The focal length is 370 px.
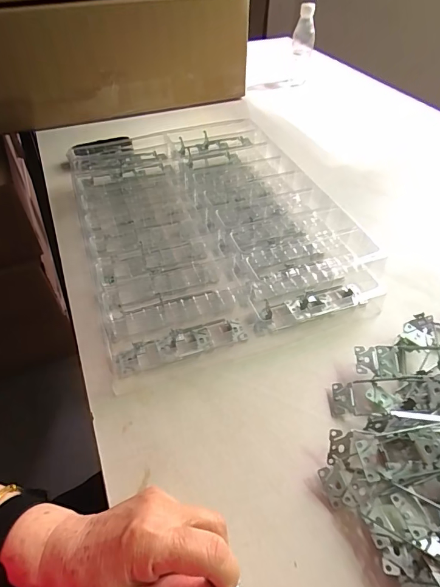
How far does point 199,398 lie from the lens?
15.39 inches

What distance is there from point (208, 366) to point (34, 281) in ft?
2.629

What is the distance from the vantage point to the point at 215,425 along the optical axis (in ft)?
1.222

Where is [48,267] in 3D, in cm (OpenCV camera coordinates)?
(-46.1, -7.1, 100.6)

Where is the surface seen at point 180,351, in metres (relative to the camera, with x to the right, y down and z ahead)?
(-0.044, 0.064, 0.416)

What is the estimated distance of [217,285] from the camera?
499 mm

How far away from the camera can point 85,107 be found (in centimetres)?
87.1

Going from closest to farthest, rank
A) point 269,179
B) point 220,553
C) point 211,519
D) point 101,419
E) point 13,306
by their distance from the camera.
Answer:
point 220,553
point 211,519
point 101,419
point 269,179
point 13,306

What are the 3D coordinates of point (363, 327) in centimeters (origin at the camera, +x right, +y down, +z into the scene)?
(17.4, 4.2, 45.5)

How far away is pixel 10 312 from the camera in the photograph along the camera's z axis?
3.536 ft

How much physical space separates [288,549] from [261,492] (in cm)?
4.6

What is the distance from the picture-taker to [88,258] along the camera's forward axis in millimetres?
526

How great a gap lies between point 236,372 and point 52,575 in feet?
0.757

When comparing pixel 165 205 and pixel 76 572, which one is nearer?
pixel 76 572

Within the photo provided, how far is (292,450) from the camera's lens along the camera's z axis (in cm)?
35.5

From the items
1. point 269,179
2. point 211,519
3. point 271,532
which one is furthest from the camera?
point 269,179

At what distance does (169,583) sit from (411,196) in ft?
2.063

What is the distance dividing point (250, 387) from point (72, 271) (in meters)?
0.307

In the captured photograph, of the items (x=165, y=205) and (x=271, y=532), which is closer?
(x=271, y=532)

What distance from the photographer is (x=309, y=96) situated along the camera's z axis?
0.993 meters

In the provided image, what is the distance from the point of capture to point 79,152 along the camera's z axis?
2.092 feet

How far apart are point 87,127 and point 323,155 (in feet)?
1.667

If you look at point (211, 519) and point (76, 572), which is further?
point (211, 519)
